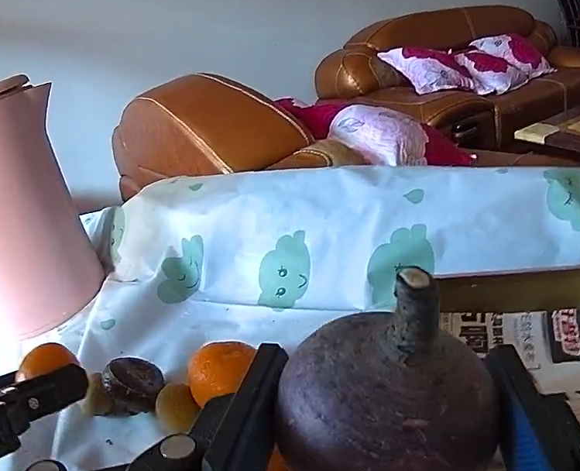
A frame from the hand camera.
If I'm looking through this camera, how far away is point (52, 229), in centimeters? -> I'd say 39.2 cm.
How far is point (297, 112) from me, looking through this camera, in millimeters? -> 1579 mm from the camera.
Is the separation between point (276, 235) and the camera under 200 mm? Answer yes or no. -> no
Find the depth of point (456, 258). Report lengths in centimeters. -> Approximately 29.0 cm.
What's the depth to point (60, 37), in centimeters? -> That's 198.7 cm.
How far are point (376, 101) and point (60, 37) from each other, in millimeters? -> Somewhere around 1611 mm.
